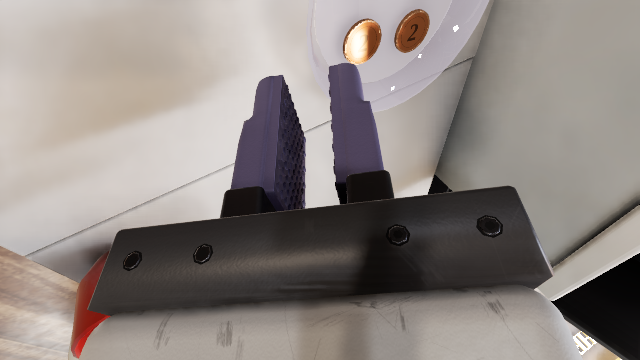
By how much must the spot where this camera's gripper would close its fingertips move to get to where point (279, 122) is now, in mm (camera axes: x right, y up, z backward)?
(-11, -12, 28)

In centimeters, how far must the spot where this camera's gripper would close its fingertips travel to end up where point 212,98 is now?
6.0

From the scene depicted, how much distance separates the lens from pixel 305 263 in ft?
0.207

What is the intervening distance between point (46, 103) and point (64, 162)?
0.101ft

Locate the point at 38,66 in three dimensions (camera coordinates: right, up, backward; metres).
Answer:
(-0.104, 0.042, -0.113)

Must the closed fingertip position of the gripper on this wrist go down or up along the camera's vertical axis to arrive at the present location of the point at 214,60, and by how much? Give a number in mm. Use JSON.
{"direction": "up", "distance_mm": 25}

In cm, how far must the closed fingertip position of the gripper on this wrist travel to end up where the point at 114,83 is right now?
8.5

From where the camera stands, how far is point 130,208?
17.7cm

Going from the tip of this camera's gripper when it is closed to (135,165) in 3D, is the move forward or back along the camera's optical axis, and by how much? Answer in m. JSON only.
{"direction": "forward", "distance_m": 0.032}

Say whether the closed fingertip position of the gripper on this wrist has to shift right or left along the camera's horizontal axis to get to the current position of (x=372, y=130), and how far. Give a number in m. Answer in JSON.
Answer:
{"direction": "right", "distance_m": 0.017}

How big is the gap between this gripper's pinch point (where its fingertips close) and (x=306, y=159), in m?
0.098

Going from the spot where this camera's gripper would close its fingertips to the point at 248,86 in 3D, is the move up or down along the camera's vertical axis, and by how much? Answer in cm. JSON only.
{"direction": "up", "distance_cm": 1.9}

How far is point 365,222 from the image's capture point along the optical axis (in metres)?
0.066

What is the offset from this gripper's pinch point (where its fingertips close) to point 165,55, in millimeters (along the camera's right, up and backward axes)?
(-64, 23, -3)

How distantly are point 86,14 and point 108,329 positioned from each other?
10.9cm

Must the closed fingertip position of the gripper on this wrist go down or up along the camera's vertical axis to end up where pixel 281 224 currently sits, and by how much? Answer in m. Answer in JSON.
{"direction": "down", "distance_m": 0.040}

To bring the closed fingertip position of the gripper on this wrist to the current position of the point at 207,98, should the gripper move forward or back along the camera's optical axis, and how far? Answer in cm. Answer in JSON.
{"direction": "forward", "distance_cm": 2.6}

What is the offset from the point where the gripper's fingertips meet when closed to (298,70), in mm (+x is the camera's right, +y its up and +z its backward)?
(-10, 30, -41)

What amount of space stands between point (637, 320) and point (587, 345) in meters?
1.710

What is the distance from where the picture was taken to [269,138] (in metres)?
0.096
